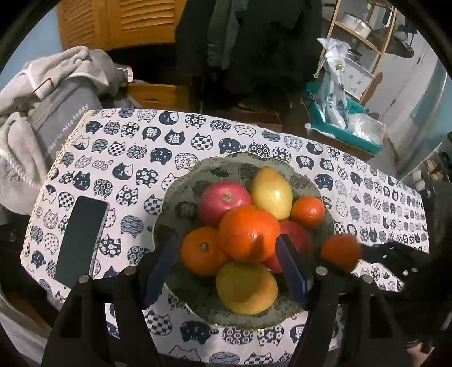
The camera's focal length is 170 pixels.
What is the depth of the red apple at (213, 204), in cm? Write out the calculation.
Physical size: about 7.0 cm
Opposite edges: (198, 215), (242, 186)
Size in pixels = sqrt((242 - 198)^2 + (215 - 186)^2) = 53 px
Distance = focal length * physical size / size in pixels = 170 * 7.0 / 53 = 22.5 cm
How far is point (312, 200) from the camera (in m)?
0.216
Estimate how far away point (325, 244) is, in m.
0.150
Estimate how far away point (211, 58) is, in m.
0.430
